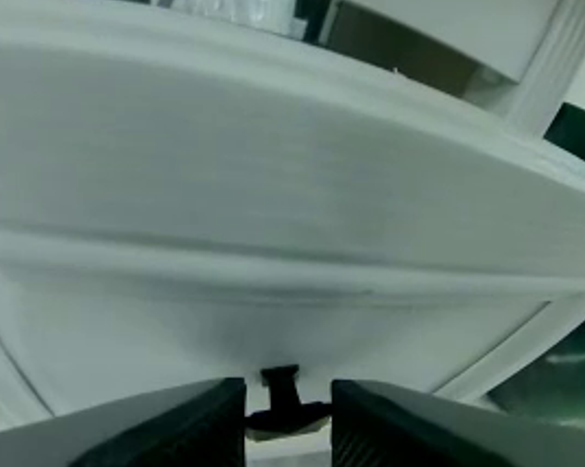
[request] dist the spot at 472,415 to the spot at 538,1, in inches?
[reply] About 8.8 inches, straight-line.
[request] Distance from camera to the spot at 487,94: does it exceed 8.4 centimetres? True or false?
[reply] True.
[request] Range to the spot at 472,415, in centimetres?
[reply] It's roughly 6.7 centimetres from the lens.
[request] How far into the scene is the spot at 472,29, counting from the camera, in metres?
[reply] Around 0.155 metres.
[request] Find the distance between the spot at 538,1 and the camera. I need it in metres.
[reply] It's 0.145 metres away.
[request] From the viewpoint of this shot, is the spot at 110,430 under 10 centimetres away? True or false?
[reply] True.
